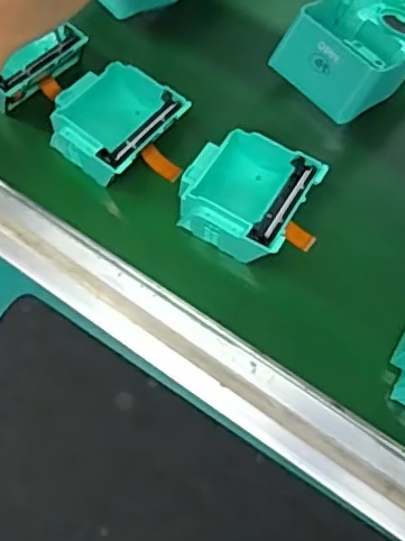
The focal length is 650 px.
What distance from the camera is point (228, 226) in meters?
0.397

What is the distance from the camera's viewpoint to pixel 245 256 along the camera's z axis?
0.413 meters

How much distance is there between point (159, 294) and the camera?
413 mm

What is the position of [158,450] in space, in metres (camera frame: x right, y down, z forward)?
(-0.023, 0.097, 0.368)

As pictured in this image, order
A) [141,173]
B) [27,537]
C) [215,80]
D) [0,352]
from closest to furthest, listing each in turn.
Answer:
[27,537]
[0,352]
[141,173]
[215,80]

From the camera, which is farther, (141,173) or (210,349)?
(141,173)

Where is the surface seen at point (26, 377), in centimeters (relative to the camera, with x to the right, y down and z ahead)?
(-9.9, 6.0, 38.5)

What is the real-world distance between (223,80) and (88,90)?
0.404 feet

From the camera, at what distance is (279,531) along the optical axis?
35.2 cm

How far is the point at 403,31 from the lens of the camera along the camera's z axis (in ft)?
1.594

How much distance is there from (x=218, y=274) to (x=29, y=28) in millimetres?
198

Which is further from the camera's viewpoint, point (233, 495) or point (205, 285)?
point (205, 285)

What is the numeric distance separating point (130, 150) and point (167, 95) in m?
0.049

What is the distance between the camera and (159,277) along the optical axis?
45.5cm

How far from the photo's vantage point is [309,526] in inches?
13.84

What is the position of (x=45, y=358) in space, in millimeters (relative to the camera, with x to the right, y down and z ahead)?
(-90, 50, 389)

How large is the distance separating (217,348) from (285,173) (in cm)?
12.2

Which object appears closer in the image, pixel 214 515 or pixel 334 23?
pixel 214 515

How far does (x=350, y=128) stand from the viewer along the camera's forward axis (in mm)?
472

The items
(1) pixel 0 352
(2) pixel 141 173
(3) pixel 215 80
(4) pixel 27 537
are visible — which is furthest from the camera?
(3) pixel 215 80

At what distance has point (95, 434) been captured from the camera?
1.225 ft

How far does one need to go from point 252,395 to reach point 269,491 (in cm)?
5.2

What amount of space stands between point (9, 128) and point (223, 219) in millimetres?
180
